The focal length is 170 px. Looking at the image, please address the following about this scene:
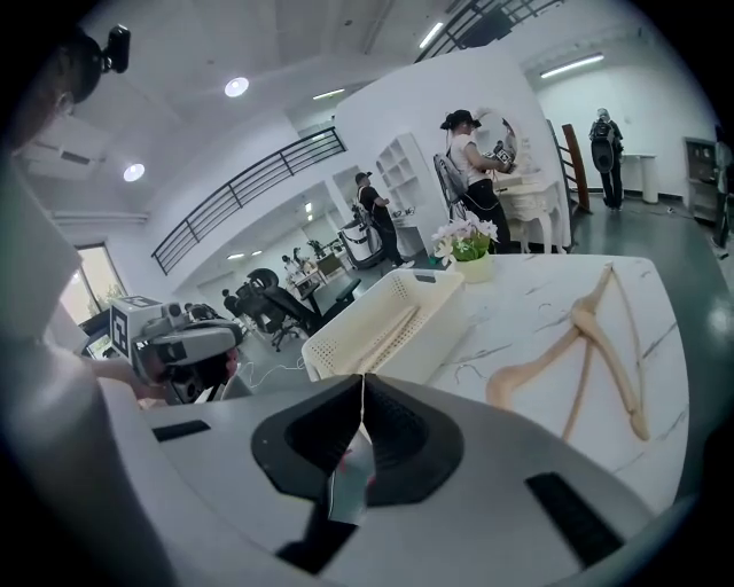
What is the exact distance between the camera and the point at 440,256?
1.631 ft

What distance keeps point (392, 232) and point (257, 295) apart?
2181 millimetres

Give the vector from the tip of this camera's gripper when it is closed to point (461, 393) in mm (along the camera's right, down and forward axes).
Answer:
(188, 142, 167)

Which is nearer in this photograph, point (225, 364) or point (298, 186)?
point (225, 364)

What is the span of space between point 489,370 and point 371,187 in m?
2.714

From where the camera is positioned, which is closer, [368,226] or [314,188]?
[368,226]

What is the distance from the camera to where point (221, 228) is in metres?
3.343

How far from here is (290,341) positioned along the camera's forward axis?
8.713 feet

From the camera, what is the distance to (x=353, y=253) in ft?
12.380

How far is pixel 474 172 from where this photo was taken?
98.3cm

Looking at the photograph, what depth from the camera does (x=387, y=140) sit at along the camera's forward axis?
2.384 m

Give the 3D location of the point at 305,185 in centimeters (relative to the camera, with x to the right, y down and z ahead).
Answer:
(-145.0, -256.1, 370.4)

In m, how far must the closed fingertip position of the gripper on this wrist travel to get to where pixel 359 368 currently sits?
0.385

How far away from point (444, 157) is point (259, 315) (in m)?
2.895

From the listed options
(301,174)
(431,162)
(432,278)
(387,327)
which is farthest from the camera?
(301,174)

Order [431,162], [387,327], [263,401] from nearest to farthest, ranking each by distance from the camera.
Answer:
1. [263,401]
2. [387,327]
3. [431,162]

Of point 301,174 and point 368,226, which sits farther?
point 301,174

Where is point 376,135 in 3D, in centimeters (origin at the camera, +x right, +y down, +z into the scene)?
(20.2, -277.3, 248.7)

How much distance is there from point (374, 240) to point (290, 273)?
107.88 inches

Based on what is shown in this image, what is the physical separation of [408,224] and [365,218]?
692 mm

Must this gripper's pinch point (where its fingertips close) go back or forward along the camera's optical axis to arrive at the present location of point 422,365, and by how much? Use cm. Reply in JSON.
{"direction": "forward", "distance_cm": 19.8}

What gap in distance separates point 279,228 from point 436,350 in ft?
16.177

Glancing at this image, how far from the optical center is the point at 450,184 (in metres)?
1.097

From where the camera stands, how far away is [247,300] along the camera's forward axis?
221.1 cm

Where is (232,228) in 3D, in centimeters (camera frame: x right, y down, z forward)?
(-320.2, -148.9, 343.4)

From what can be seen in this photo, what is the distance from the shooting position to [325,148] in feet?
11.679

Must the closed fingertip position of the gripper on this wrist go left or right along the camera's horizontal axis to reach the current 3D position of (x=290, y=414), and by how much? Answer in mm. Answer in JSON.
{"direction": "left", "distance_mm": 22}
